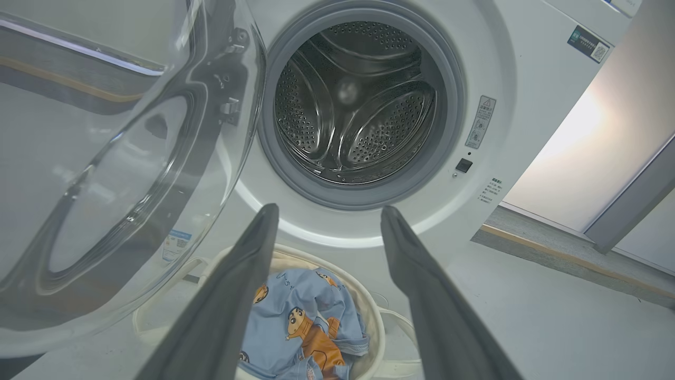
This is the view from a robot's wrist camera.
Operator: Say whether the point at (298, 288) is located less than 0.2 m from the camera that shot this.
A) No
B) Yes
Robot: A)
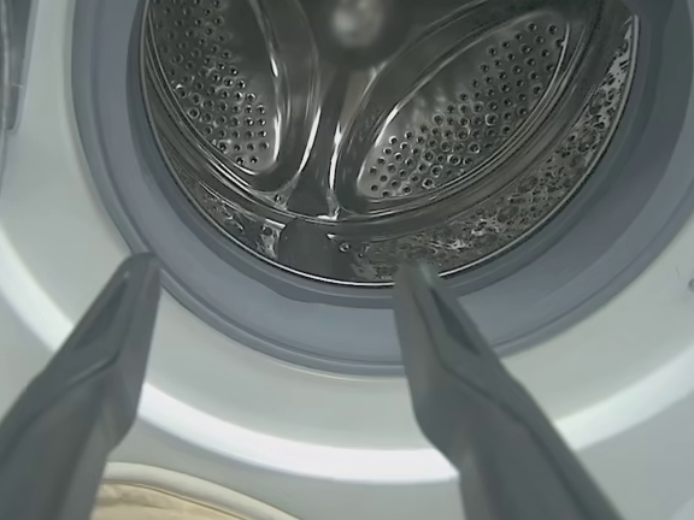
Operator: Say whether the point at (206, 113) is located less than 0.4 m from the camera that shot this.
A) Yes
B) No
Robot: B)
